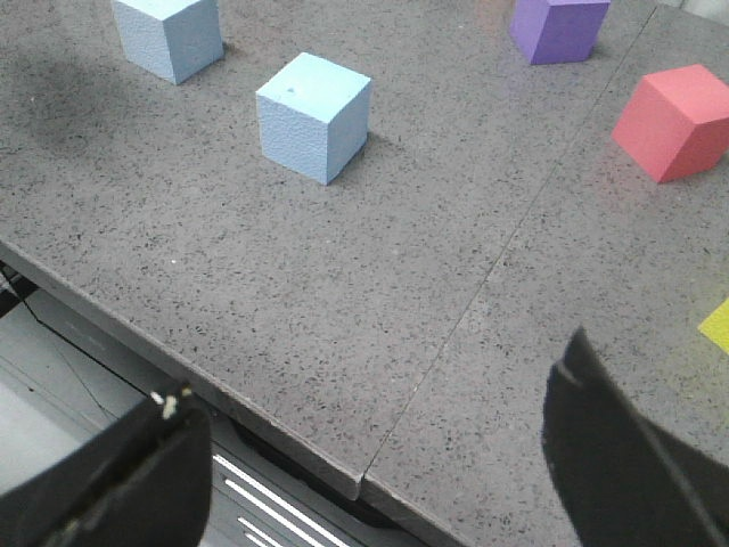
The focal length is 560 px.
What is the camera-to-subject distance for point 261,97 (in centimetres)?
39.2

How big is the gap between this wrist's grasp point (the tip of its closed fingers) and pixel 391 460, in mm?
200

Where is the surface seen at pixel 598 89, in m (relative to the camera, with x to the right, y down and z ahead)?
(0.221, -0.159, 0.526)

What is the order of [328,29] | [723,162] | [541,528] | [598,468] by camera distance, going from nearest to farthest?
1. [598,468]
2. [541,528]
3. [723,162]
4. [328,29]

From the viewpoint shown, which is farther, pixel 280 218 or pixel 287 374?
pixel 280 218

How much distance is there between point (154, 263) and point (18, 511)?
12.36 inches

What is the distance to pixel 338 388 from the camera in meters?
0.32

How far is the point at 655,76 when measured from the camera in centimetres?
43.8

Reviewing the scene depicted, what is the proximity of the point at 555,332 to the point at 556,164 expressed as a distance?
16.2 cm

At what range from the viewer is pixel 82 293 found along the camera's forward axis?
351 mm

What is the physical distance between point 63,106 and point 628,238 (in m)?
0.45

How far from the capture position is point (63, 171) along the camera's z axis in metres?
0.41

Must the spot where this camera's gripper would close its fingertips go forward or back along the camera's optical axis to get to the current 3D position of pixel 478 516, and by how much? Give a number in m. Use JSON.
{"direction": "forward", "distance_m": 0.171}

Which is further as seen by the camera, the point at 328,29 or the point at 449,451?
the point at 328,29

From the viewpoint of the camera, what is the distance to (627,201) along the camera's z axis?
43.8 centimetres

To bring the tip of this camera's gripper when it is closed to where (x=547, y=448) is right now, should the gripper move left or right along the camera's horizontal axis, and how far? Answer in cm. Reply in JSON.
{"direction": "right", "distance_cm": 3.4}

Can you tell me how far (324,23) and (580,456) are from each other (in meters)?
0.54

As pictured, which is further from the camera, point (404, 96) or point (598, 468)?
point (404, 96)

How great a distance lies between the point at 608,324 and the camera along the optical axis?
366mm

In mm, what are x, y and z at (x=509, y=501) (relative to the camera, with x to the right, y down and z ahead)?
(77, 125, 294)

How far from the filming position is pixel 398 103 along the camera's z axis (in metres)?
0.49

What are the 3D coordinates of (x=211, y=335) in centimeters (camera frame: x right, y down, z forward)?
(-9.0, 4.5, 34.0)

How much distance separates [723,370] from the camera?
0.35 metres

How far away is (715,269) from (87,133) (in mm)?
477

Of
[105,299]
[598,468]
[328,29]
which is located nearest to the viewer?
[598,468]

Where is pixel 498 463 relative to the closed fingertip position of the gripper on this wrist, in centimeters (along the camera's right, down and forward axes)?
(7.1, 7.8, 18.9)

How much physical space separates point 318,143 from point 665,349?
0.26 meters
